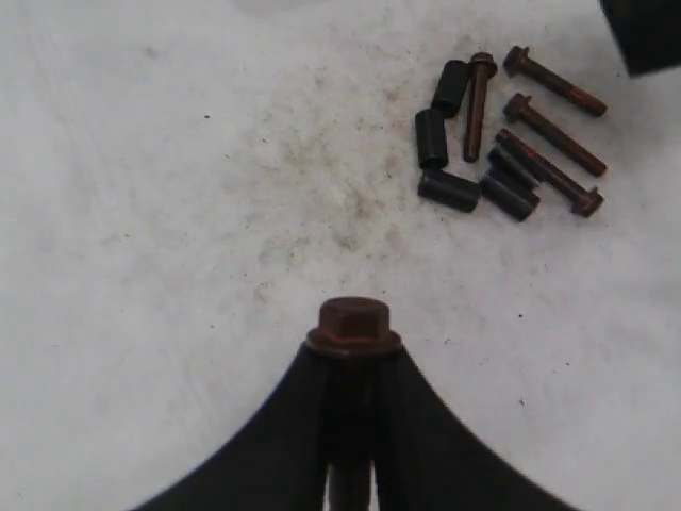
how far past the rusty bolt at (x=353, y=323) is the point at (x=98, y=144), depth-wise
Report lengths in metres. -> 0.185 m
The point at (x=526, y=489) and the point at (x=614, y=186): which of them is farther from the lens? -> The point at (x=614, y=186)
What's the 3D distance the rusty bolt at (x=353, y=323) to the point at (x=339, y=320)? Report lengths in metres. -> 0.003 m
